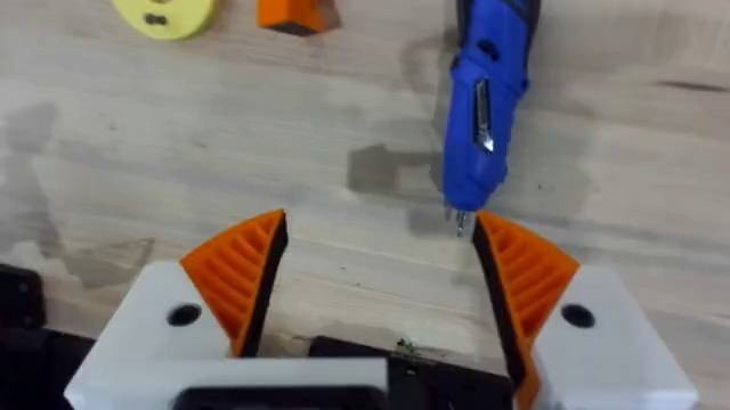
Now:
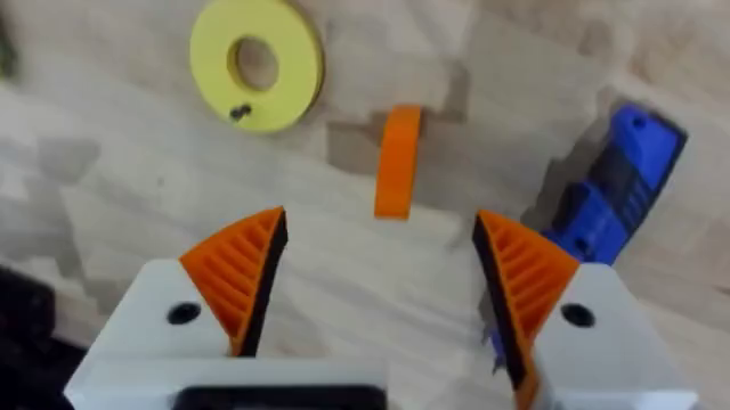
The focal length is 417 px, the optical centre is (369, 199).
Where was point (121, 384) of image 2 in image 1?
on the gripper
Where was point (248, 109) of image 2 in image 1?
[163, 20]
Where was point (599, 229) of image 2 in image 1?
[491, 25]
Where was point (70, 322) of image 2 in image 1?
[59, 307]
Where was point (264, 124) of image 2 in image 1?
[179, 30]
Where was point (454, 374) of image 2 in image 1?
[429, 265]
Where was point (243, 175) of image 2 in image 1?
[180, 97]
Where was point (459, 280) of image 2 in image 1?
[400, 151]
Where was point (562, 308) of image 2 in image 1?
on the gripper
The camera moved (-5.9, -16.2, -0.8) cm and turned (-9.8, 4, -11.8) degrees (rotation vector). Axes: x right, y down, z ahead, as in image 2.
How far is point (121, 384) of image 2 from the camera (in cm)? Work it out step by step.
In image 1: it moves with the camera, so can't triangulate
Estimated depth: about 9.1 cm
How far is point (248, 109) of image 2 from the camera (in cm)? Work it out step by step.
In image 1: (163, 20)
Lens distortion: small
With the camera's turn undone = (163, 20) rotated by (9.8, -4, 11.8) degrees = (156, -130)
Parallax in y = -130 - 109 = -239 px
Pixels from centre = -130 - 199 = -329 px
Depth = (focal length * move down - pixels from centre * move ahead) / parallax = (417 * (-16.2) - (-329) * (-0.8)) / (-239) = (-6755.4 - 263.2) / (-239) = -7018.6 / (-239) = 29.4 cm
